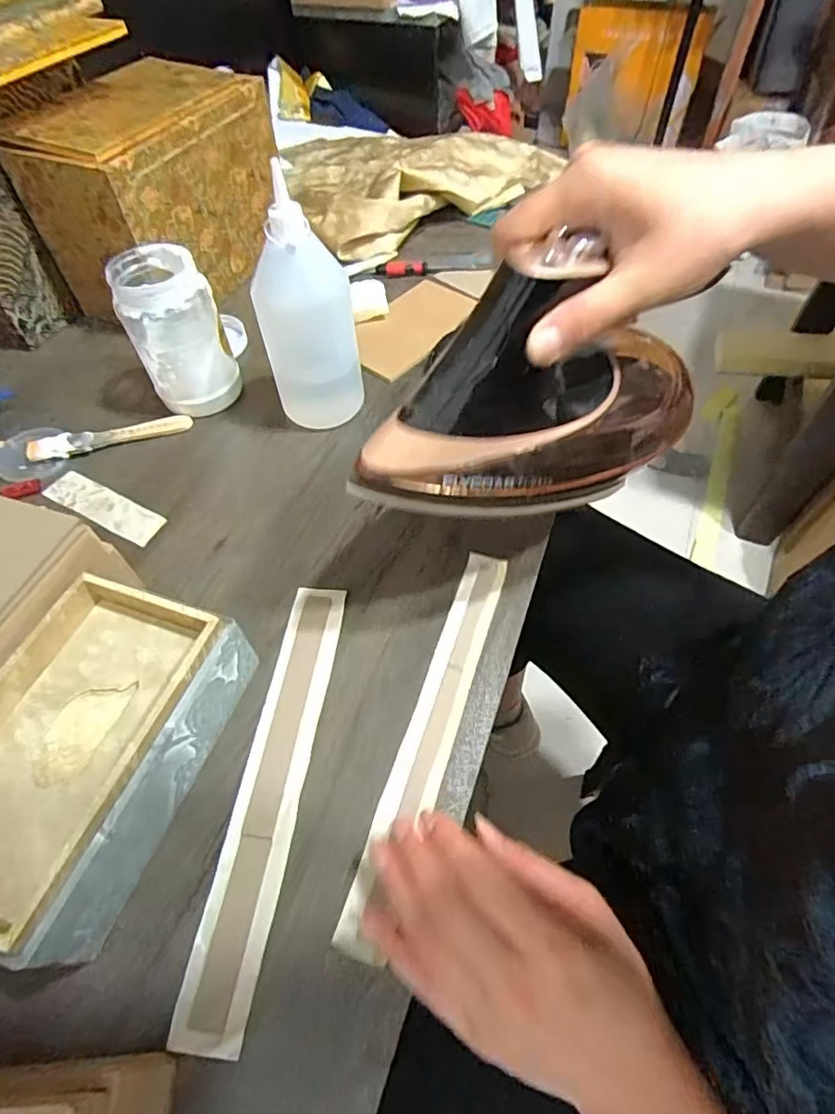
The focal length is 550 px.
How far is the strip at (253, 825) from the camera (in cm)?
33.5
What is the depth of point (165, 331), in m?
0.46
